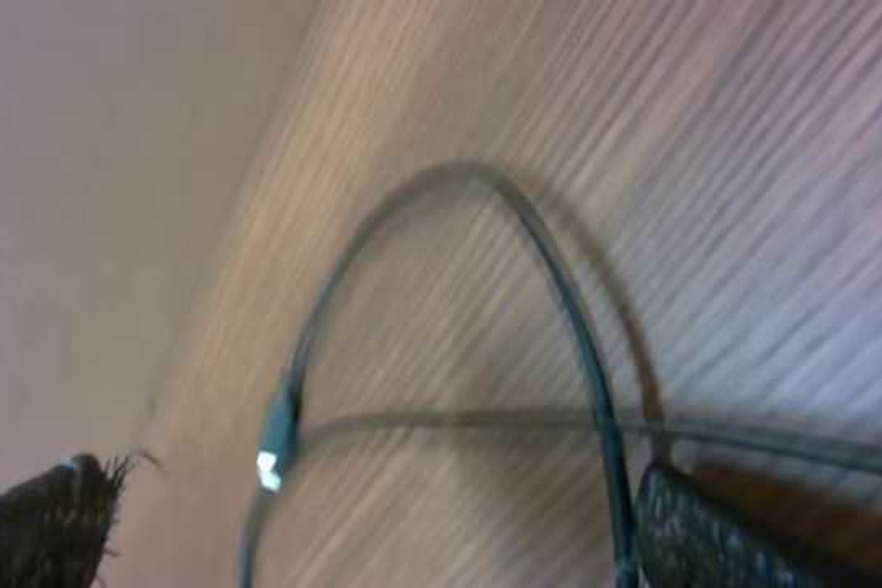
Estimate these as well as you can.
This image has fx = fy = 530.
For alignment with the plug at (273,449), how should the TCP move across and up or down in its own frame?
left 4.6 centimeters; down 8.1 centimeters
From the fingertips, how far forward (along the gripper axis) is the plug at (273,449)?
10.2 centimeters
